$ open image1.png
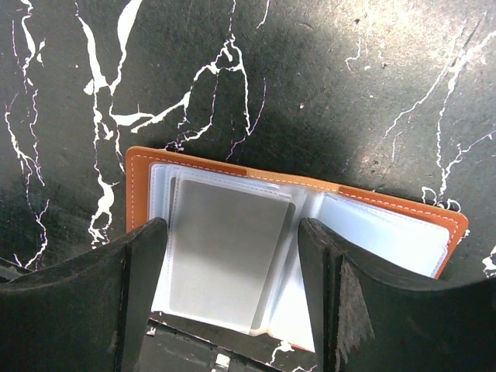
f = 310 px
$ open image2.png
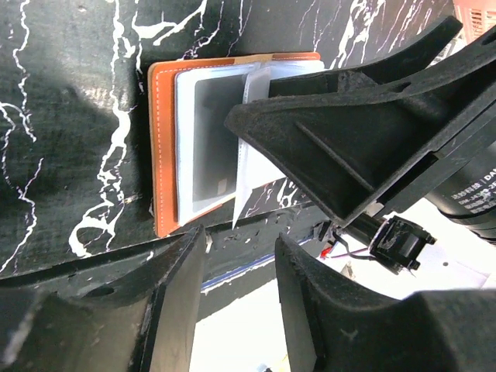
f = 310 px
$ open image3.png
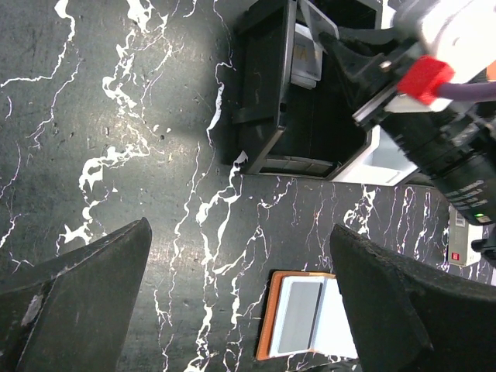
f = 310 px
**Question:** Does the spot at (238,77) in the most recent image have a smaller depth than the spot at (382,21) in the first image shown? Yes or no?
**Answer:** No.

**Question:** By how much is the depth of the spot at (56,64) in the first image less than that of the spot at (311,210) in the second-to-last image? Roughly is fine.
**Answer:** 28 centimeters.

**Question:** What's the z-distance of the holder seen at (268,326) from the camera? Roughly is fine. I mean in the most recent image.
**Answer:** 35 centimeters.

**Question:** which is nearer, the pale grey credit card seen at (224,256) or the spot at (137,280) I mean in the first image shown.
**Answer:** The spot at (137,280).

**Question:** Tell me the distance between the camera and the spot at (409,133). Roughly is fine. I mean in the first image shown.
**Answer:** 13 centimeters.

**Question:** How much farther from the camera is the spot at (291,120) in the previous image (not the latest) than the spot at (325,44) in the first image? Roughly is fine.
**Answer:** 3 centimeters.

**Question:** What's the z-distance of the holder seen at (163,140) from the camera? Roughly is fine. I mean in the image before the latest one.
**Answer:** 16 centimeters.

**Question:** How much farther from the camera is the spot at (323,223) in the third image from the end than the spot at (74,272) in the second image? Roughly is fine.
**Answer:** 7 centimeters.

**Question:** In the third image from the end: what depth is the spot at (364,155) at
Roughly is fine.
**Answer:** 13 centimeters.

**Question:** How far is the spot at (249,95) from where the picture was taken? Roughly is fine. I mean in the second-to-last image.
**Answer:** 18 centimeters.

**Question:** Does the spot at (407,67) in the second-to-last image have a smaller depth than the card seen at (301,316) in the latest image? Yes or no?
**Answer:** Yes.

